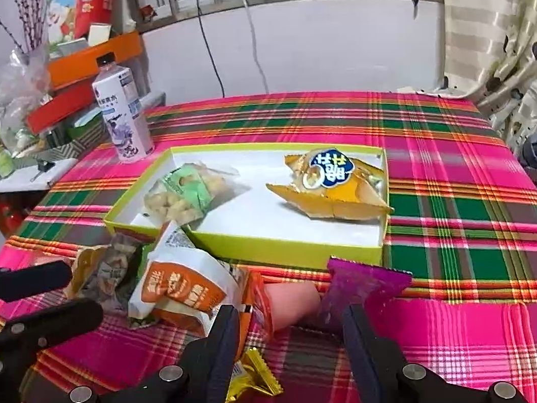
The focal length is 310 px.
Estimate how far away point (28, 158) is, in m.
0.582
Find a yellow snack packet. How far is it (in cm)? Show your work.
Location: (333, 185)
Edge pixels: (327, 218), (332, 148)
Size in pixels = √((332 - 327)² + (218 - 148)²) = 70 px
Physical size ≈ 6.0 cm
Depth = focal length · physical size / size in pixels = 310 · 6.0 / 70 = 26.6 cm
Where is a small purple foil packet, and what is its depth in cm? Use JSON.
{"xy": [361, 284], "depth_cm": 19.8}
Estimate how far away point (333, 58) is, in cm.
70.0
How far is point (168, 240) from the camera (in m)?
0.206
